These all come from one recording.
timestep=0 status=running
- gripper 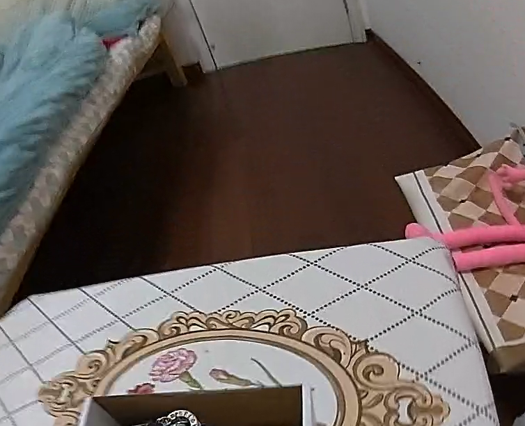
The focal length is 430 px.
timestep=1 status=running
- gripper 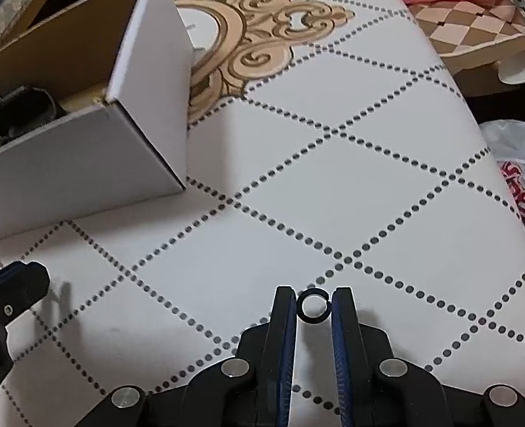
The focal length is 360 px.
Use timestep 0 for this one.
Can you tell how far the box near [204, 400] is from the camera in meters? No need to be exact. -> 0.30 m.
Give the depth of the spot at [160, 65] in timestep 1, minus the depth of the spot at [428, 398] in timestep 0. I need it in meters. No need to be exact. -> -0.15 m.
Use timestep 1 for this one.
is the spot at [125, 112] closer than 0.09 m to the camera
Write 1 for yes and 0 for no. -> 0
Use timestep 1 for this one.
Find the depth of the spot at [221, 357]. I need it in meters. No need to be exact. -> 0.14 m.
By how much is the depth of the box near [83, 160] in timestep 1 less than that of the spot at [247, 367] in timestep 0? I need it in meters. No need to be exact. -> 0.23 m.
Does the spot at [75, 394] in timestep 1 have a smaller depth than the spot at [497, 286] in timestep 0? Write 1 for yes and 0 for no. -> 1
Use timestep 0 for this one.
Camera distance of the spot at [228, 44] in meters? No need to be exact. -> 2.31 m.
